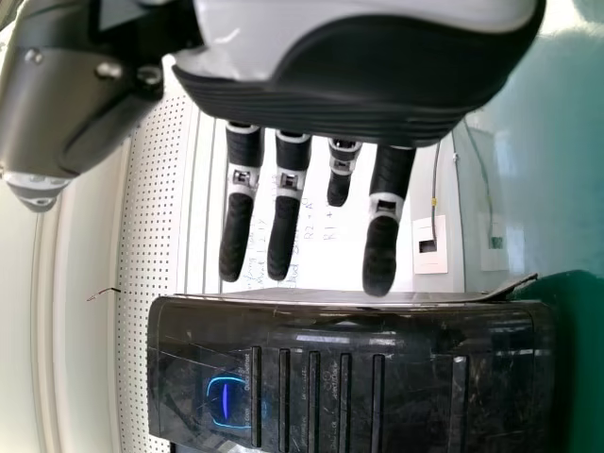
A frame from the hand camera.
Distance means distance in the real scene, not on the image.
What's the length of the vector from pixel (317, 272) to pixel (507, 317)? approximately 64.5 cm
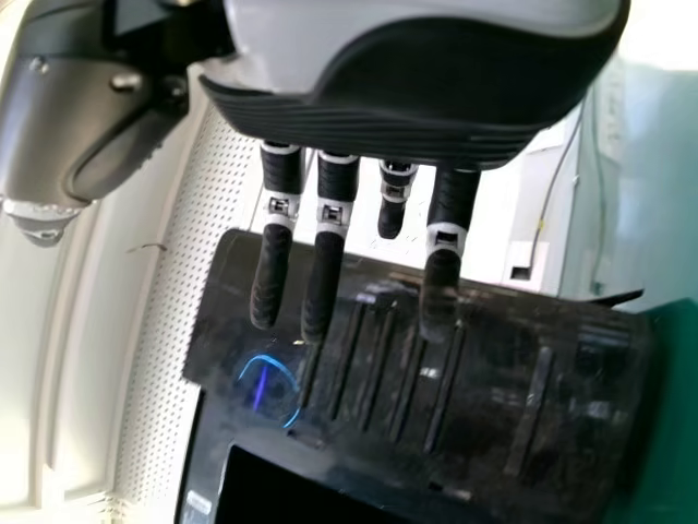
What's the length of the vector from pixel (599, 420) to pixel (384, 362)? approximately 10.8 cm
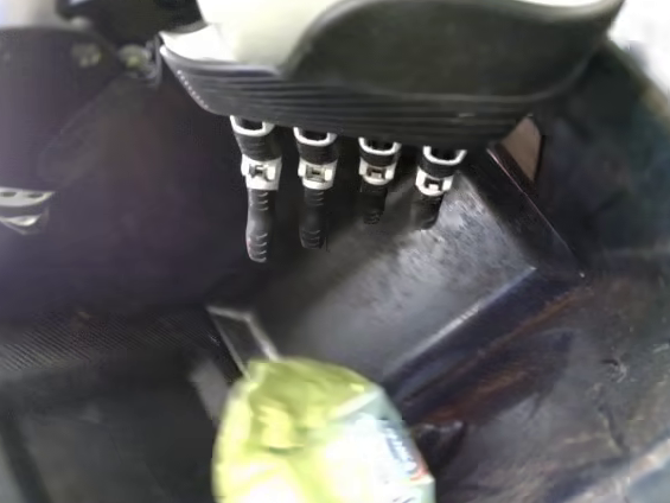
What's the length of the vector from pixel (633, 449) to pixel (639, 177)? approximately 6.9 cm
